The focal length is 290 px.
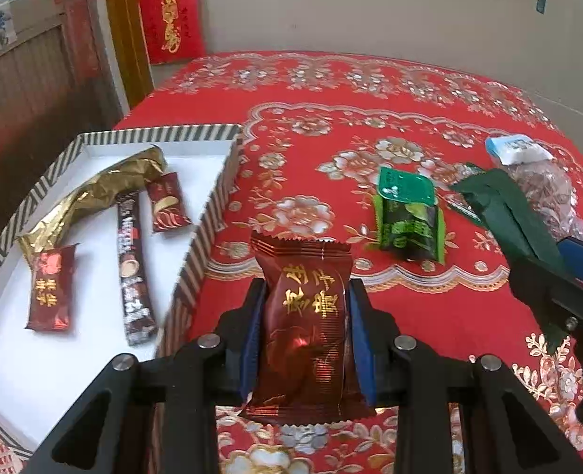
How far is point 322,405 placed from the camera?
90mm

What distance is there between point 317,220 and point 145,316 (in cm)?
15.0

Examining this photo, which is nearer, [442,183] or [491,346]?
[491,346]

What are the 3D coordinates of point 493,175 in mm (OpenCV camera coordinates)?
(99, -29, 115)

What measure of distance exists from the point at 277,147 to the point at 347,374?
255 millimetres

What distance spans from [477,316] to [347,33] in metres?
0.62

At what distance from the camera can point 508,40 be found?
435 mm

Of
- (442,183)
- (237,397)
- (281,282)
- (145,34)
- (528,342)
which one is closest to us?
(237,397)

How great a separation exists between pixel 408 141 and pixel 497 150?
11.5cm

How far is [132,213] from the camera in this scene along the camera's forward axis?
0.738 ft

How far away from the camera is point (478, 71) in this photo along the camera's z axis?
525 mm

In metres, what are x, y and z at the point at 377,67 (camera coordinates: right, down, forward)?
(0.171, -0.341, 0.496)

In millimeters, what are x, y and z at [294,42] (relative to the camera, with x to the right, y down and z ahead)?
(1, -440, 552)

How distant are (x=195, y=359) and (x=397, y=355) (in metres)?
0.06

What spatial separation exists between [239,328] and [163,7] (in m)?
0.75

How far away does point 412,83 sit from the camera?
44.6 cm

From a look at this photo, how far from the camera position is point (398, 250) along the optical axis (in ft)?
0.66

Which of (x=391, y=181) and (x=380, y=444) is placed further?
(x=391, y=181)

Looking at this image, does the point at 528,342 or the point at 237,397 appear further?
the point at 528,342

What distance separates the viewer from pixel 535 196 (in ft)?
0.77

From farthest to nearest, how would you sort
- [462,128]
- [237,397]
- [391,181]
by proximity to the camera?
[462,128]
[391,181]
[237,397]

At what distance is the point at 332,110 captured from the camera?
1.172ft

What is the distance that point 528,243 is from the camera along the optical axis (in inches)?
3.79
